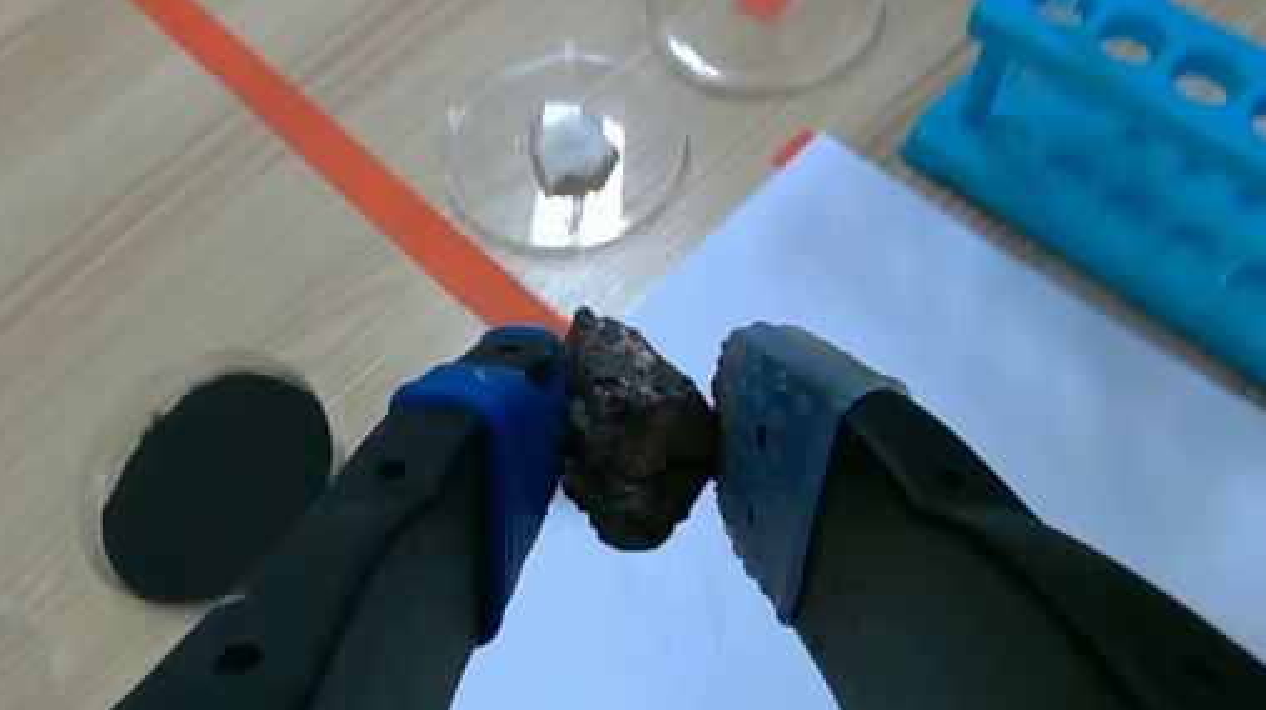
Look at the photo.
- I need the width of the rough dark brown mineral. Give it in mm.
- 21 mm.
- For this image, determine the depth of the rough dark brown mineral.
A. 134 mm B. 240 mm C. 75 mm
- A.
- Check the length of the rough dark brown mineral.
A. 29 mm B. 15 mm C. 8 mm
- A.
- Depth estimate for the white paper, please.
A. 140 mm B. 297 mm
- B.
